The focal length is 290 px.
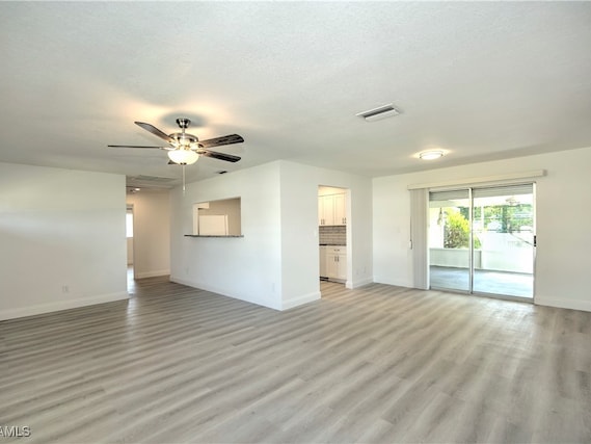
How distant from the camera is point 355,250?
20.7 ft

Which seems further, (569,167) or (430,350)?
(569,167)

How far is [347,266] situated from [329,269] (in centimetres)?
81

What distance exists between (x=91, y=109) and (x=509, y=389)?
430 cm

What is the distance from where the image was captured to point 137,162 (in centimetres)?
466

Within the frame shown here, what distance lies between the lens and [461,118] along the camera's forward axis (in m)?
3.00

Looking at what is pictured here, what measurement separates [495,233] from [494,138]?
2.27m

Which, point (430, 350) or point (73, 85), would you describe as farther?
point (430, 350)

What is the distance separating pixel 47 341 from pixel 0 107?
8.91 ft

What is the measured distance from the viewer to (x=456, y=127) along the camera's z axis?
10.8 ft

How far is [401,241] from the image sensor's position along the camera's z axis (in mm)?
6368

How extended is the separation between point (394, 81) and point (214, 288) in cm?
520

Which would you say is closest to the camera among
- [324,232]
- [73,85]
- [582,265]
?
[73,85]

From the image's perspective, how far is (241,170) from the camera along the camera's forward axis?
5.43 m

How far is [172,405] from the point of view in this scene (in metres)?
2.21

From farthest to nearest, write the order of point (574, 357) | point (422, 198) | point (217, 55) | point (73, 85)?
1. point (422, 198)
2. point (574, 357)
3. point (73, 85)
4. point (217, 55)

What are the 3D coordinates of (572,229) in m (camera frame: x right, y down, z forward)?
(4.26, 0.11, 4.55)

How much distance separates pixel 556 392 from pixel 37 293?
22.4 feet

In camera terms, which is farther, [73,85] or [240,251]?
[240,251]

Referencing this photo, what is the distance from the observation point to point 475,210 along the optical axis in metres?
5.53

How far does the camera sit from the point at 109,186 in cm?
556

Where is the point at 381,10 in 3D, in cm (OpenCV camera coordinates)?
(44, -107, 149)

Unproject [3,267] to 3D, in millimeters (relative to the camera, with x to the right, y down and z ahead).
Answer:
(-4613, 725, 4520)
